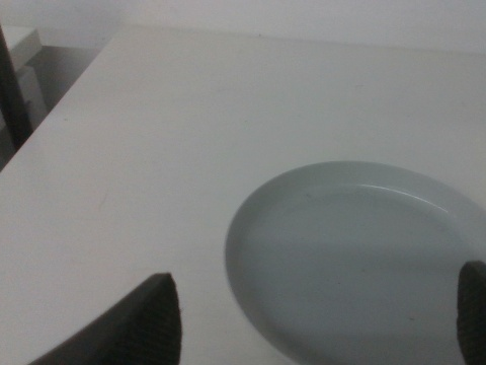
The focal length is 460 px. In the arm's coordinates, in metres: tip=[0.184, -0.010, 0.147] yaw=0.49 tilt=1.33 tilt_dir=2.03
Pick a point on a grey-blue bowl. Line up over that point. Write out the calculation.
Grey-blue bowl: pixel (374, 259)
Going straight down, the gripper lands: below the image
Offset right in the image ≈ 0.050 m
Offset up in the image ≈ 0.131 m
Image right, in the arm's axes = (cos(yaw), sin(yaw)) = (cos(0.49), sin(0.49)) = (0.882, 0.471)
Image up, in the arm's axes = (-sin(yaw), cos(yaw)) = (-0.471, 0.882)
Move = offset right · image right + offset up · image up = 0.050 · (0.882, 0.471) + 0.131 · (-0.471, 0.882) = (-0.018, 0.139) m
Target = tip + move = (0.184, -0.010) + (-0.018, 0.139) = (0.166, 0.129) m
Length of the move = √((-0.018)² + 0.139²) = 0.140 m
Lined up before the move (within 0.02 m)? 0.140 ≥ 0.02, so no
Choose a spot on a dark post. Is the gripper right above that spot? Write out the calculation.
Dark post: pixel (6, 76)
Going straight down, the gripper lands: below the image
Offset right in the image ≈ -0.241 m
Offset up in the image ≈ 0.283 m
Image right, in the arm's axes = (cos(yaw), sin(yaw)) = (cos(0.49), sin(0.49)) = (0.882, 0.471)
Image up, in the arm's axes = (-sin(yaw), cos(yaw)) = (-0.471, 0.882)
Move = offset right · image right + offset up · image up = -0.241 · (0.882, 0.471) + 0.283 · (-0.471, 0.882) = (-0.346, 0.136) m
Target = tip + move = (0.184, -0.010) + (-0.346, 0.136) = (-0.162, 0.126) m
Length of the move = √((-0.346)² + 0.136²) = 0.372 m
Lined up (within 0.02 m)? 0.372 ≥ 0.02, so no
